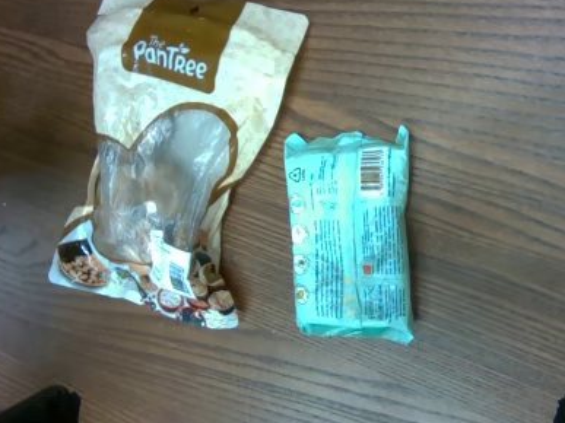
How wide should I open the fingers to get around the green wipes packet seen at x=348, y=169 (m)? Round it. 0.07 m
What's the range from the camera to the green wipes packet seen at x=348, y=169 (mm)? 277 mm
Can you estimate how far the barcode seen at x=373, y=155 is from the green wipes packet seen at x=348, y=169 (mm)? 17 mm
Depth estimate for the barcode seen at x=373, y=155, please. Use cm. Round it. 27 cm
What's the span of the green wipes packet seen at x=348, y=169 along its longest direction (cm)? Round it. 12 cm
